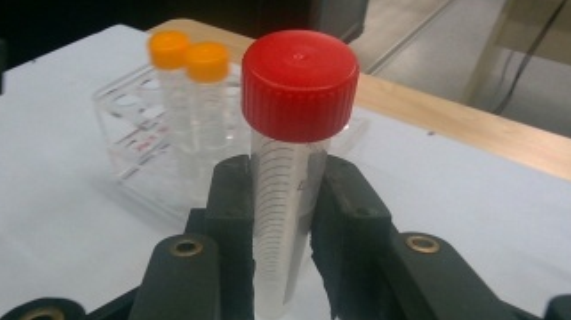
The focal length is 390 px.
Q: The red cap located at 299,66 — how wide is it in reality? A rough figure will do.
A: It's about 2 cm across.
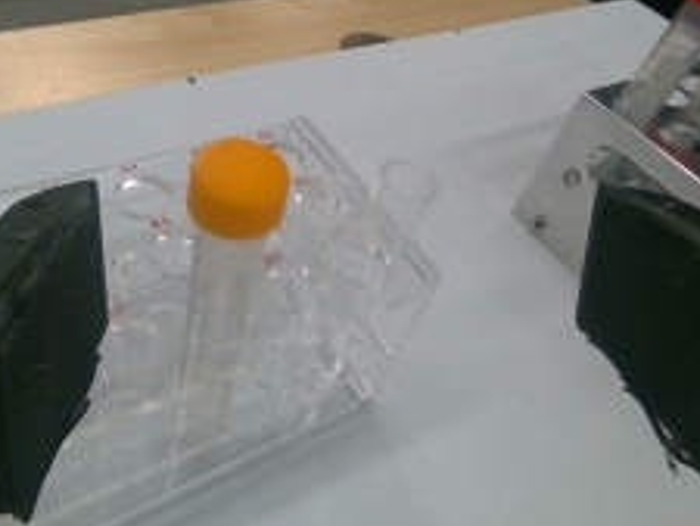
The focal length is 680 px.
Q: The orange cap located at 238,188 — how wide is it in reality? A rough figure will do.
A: It's about 2 cm across.
